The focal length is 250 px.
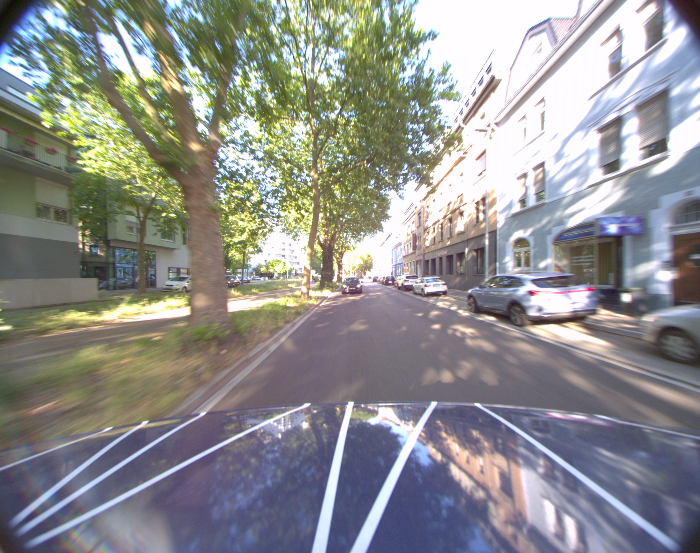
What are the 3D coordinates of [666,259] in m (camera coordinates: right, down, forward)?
(9.67, -0.61, 7.55)

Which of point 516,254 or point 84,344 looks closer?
point 84,344

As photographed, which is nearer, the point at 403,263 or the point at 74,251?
the point at 74,251

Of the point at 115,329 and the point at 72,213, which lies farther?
the point at 72,213

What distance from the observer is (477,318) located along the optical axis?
31.2 ft

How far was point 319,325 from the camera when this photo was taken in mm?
8598

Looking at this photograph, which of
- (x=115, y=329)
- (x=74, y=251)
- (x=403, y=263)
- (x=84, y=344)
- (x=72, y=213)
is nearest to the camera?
(x=84, y=344)

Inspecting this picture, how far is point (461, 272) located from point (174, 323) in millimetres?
21634

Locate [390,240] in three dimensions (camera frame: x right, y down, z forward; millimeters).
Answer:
(10568, -10249, 65581)

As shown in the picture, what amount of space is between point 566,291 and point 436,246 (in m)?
22.4

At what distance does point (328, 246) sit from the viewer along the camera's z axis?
2425 centimetres

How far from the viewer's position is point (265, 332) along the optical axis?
6357 millimetres

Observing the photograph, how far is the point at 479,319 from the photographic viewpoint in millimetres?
9221

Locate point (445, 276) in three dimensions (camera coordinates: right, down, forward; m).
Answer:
(9.69, -0.30, 25.31)

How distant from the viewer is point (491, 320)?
9.08 metres

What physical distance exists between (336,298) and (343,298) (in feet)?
2.08

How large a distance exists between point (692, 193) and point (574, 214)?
3.68 meters

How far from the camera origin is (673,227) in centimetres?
752

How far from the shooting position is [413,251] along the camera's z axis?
3981 centimetres

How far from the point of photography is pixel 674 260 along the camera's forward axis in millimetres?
7405

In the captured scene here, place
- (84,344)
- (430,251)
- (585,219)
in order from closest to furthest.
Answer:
(84,344)
(585,219)
(430,251)

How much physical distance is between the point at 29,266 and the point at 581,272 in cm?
3184

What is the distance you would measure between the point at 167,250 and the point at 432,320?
98.3 feet
